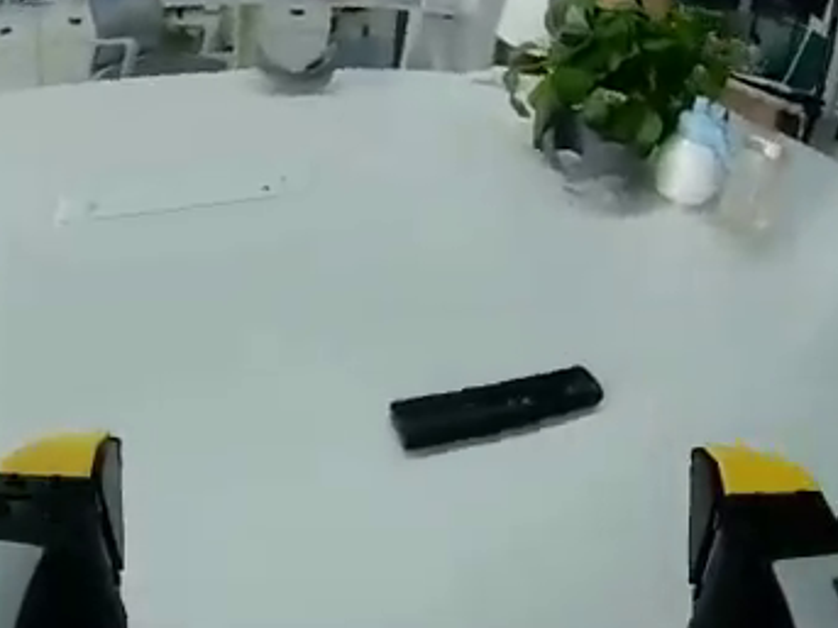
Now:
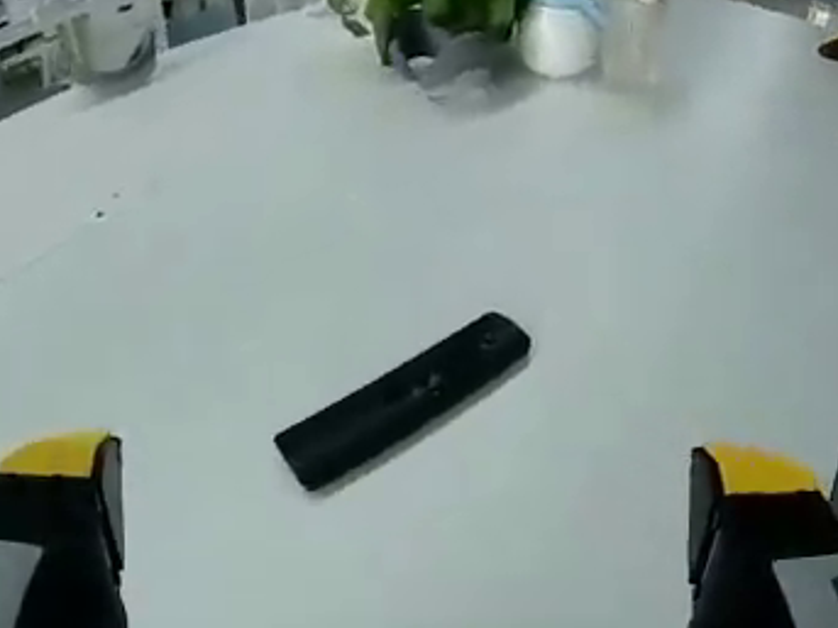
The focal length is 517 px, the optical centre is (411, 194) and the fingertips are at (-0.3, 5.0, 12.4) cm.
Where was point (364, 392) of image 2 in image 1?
[469, 392]
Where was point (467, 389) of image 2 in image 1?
[548, 413]
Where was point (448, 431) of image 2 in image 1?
[526, 440]
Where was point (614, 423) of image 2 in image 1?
[651, 474]
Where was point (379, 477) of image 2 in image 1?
[465, 457]
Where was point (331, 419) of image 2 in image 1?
[439, 403]
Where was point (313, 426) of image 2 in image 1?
[425, 404]
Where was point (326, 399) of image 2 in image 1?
[436, 390]
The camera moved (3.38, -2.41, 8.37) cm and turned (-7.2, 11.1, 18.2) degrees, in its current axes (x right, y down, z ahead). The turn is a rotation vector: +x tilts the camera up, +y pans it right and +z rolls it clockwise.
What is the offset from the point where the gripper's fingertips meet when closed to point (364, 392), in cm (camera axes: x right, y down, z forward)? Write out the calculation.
Same point in image 1: (469, 392)
Lens distortion: small
With the camera's turn undone = (469, 392) rotated by (7.2, -11.1, -18.2) degrees = (416, 308)
Disparity in y = 308 - 392 = -84 px
Pixels from centre = 308 - 194 = 114 px
Depth = (focal length · move down - pixels from centre · move ahead) / disparity = (517 · (-2.41) - 114 · 8.37) / (-84) = (-1245.97 - 954.18) / (-84) = -2200.15 / (-84) = 26.2 cm
Right of the camera ≈ -2.5 cm
Down from the camera ≈ 10.6 cm
From the fingertips = (right, down, depth) - fingertips = (-2.5, 10.6, 26.2) - (-0.3, 5.0, 12.4) = (-2.2, 5.6, 13.8) cm
Between the fingers? no
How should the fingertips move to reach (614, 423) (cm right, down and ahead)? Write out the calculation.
Same point in image 1: (651, 474)
Lens distortion: too large to triangulate
Depth ≈ 24.2 cm
Right of the camera ≈ 10.9 cm
Down from the camera ≈ 12.3 cm
From the fingertips = (right, down, depth) - fingertips = (10.9, 12.3, 24.2) - (-0.3, 5.0, 12.4) = (11.2, 7.3, 11.8) cm
Between the fingers? no
